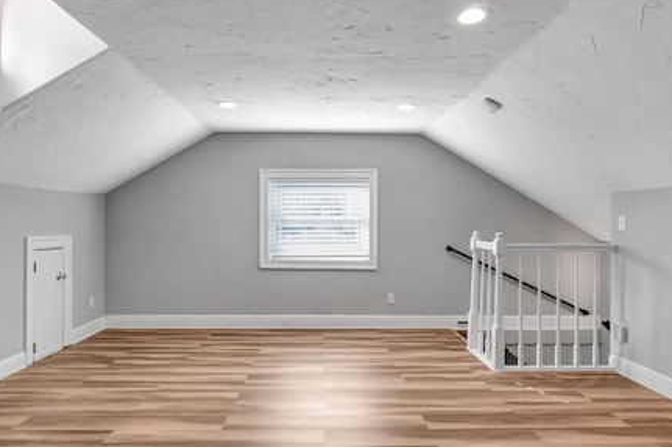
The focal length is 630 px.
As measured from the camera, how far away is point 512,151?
5688mm

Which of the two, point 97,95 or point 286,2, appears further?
point 97,95

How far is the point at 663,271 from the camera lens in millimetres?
4353

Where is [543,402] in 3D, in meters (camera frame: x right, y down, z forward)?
(1.34, 1.16, 4.08)

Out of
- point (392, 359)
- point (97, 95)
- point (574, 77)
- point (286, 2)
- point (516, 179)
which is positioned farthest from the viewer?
point (516, 179)

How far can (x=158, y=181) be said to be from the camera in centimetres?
708

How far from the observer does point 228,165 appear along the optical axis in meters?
7.10

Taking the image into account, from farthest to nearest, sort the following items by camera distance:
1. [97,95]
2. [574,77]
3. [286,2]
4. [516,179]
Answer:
[516,179] > [97,95] > [574,77] > [286,2]

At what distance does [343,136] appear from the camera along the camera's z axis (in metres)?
7.12

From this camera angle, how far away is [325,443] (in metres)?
3.28

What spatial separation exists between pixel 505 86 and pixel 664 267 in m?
1.65

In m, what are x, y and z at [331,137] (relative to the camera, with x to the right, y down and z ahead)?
(-0.05, -0.97, 7.12)

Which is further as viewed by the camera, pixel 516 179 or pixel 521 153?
pixel 516 179

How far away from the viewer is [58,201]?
18.8 ft

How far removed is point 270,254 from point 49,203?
8.03 feet

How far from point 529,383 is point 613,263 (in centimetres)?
124

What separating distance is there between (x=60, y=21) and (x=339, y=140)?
3878mm

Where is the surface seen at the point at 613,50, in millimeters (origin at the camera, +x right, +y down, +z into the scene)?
(1351, -842, 3084)

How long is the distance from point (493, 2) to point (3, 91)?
8.99 ft

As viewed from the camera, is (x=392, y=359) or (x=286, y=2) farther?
(x=392, y=359)

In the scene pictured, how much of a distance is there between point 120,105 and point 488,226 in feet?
13.8

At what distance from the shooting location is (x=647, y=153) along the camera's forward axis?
3.95m

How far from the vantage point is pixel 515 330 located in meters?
7.09
